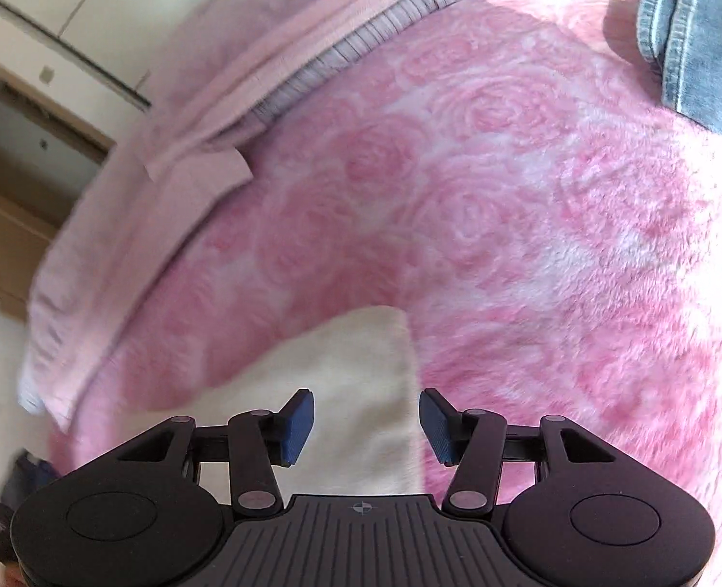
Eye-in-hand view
- What distance separates pixel (418, 478) from the camera? No need to be exact.
- Its depth is about 18 cm.
- What distance separates pixel (409, 241) from the camera? No need to be exact.
- Its depth is about 27 cm.
- What distance separates pixel (319, 131) from the camera? No need to be exact.
- Its depth is about 41 cm.
- What distance separates pixel (78, 430) from the camera? No need to be exact.
- Its depth is about 61 cm.
- What distance separates pixel (123, 208) from the camera? No need to be exact.
- Its depth is about 46 cm.
- What distance separates pixel (579, 223) from the camera? No need to be exact.
- Its depth is about 19 cm.
